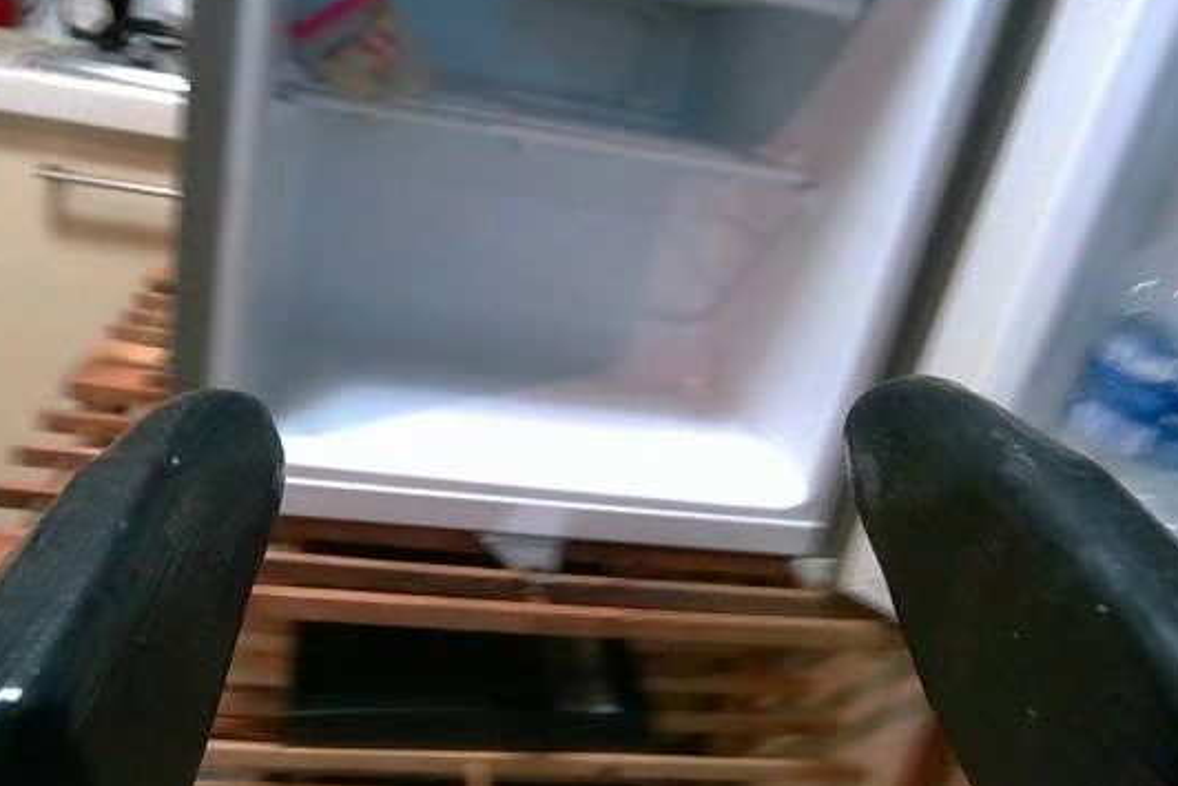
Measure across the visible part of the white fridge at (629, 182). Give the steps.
Real size ≈ 42.3 cm
Edge pixels: (187, 182), (1174, 182)
Size in pixels = 1174 - 187 = 987 px
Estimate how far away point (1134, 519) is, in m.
0.07
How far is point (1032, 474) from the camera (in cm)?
7.3
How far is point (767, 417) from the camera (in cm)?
60.5
